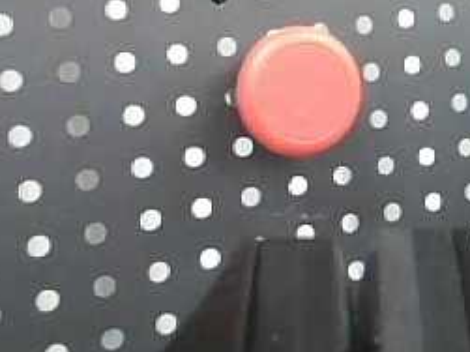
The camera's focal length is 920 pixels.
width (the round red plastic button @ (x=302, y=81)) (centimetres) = 3.7
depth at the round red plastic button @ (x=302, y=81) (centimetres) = 27.4
